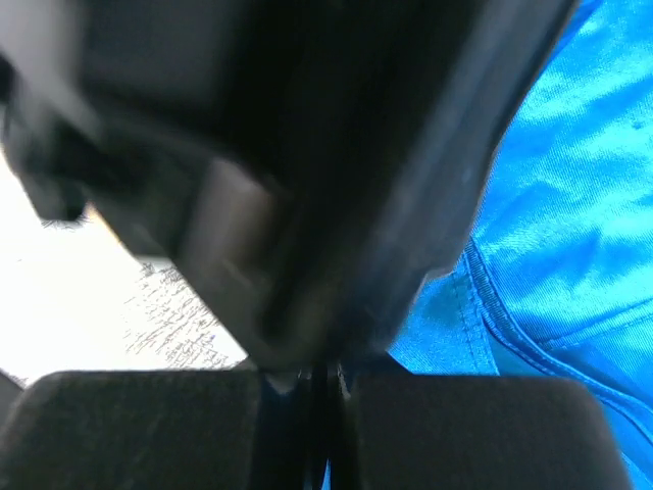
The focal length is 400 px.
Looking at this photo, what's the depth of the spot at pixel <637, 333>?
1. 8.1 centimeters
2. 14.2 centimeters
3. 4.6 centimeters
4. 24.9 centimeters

2.

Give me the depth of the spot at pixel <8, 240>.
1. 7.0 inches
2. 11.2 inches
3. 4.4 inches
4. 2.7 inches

1.

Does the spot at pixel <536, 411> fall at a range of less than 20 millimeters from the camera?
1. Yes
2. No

2.

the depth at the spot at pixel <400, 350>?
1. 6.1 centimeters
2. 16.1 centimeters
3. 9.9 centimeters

2.

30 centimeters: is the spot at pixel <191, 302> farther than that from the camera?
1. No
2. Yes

1.

